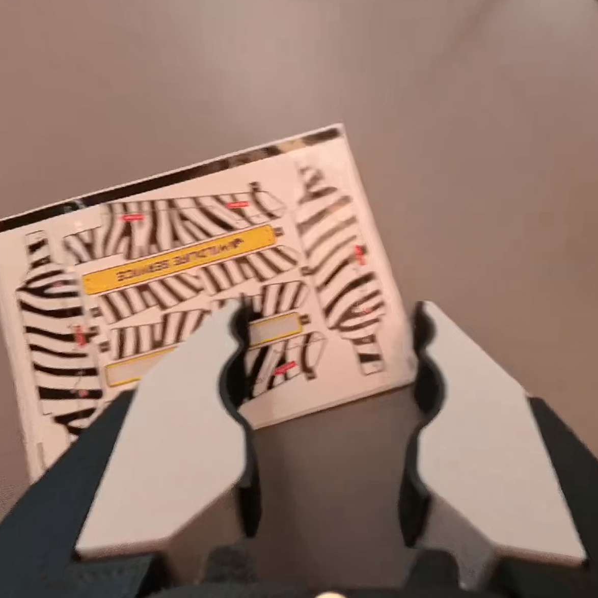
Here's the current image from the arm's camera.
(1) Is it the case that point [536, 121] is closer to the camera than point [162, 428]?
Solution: No.
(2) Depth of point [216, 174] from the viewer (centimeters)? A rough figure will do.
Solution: The camera sees point [216, 174] at a depth of 17 centimeters.
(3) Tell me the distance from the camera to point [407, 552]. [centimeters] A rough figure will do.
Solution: Seen from the camera, point [407, 552] lies at a depth of 13 centimeters.
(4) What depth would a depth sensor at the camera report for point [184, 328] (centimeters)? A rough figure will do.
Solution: Point [184, 328] sits 16 centimeters from the camera.
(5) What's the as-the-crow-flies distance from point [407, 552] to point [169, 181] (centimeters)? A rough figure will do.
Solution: The distance separating point [407, 552] and point [169, 181] is roughly 17 centimeters.
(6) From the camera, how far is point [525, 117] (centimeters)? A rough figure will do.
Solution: The distance between the camera and point [525, 117] comes out to 17 centimeters.
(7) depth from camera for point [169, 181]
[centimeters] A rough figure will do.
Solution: The scene depth at point [169, 181] is 17 centimeters.
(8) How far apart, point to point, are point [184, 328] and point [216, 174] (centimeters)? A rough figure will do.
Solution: The direct distance between point [184, 328] and point [216, 174] works out to 6 centimeters.
